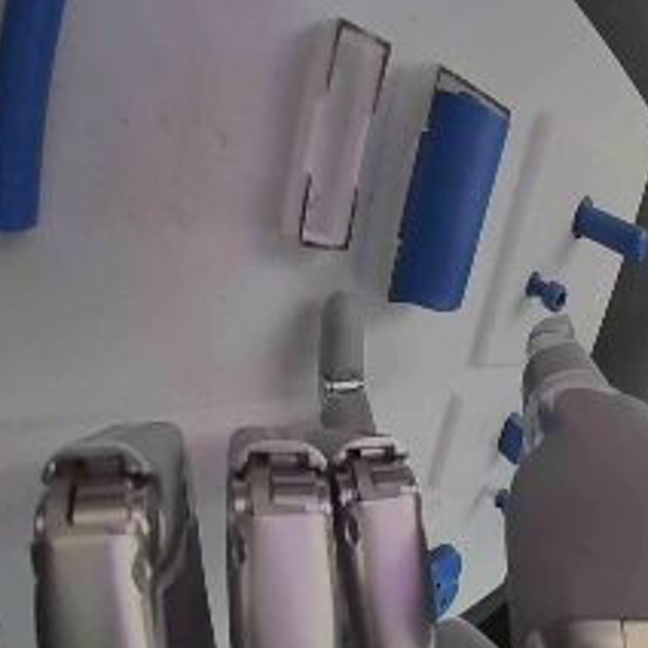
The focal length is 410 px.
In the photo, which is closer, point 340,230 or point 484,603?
point 340,230

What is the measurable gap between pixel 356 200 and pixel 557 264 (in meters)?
0.143

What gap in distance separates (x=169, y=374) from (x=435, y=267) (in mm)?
93

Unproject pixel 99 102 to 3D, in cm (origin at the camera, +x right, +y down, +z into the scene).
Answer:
(-6.3, -4.8, 10.1)

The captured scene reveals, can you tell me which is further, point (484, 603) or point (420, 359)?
point (484, 603)

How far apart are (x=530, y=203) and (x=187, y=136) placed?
0.152m

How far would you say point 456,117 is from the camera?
0.120 metres

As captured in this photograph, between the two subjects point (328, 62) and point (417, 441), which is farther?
point (417, 441)

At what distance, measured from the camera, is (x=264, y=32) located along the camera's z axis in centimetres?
11.4

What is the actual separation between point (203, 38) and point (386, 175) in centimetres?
6.9

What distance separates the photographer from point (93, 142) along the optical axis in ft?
0.340

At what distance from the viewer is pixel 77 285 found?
11.2 centimetres

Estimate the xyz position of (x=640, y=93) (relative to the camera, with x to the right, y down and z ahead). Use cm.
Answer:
(20.9, -14.0, 21.4)

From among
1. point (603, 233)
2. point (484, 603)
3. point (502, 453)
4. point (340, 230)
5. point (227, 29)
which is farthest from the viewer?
point (484, 603)

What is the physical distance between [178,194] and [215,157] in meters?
0.014

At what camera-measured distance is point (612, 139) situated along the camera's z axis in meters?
0.204

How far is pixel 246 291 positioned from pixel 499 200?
121 millimetres

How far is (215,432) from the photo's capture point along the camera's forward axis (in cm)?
14.7

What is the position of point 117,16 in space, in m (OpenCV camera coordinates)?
(-0.058, -0.065, 0.096)

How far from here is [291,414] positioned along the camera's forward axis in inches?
6.34

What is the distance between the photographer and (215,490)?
0.152 m

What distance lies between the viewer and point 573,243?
208 mm

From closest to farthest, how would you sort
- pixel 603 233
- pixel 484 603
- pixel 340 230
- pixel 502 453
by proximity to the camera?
pixel 340 230
pixel 603 233
pixel 502 453
pixel 484 603
